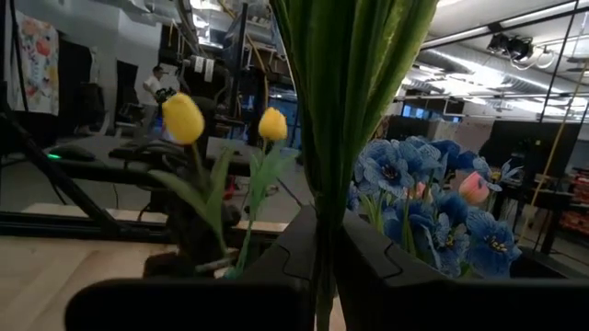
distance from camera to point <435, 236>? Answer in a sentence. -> From where the picture was taken, point <435, 236> is about 7.0 in away.
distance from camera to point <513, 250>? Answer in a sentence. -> From where the picture was taken, point <513, 250> is about 7.0 in away.
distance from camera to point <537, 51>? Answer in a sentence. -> From where the picture was taken, point <537, 51> is about 172.4 in away.
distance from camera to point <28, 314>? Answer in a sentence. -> From where the picture was taken, point <28, 314> is about 15.8 in away.
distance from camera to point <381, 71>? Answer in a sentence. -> From where the picture was taken, point <381, 71> is about 3.2 in away.
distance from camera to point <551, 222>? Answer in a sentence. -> From where the picture was taken, point <551, 222> is about 95.1 in away.
